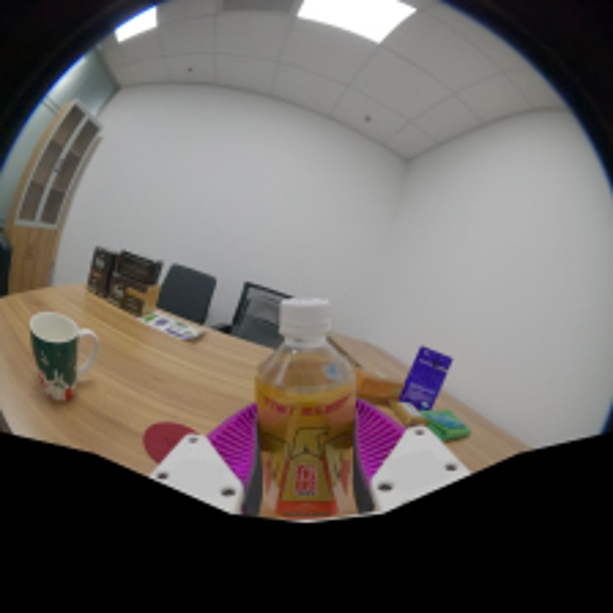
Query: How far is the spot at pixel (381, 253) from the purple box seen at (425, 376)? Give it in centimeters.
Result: 174.0 centimeters
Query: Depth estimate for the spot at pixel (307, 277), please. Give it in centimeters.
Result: I'd say 201.9 centimeters.
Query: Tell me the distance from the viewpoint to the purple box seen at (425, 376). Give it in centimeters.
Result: The depth is 63.1 centimeters.
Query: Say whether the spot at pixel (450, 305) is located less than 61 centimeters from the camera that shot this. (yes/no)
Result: no
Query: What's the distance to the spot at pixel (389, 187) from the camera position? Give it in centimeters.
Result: 212.9 centimeters, roughly.
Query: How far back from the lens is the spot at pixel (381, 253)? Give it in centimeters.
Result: About 218.0 centimeters.
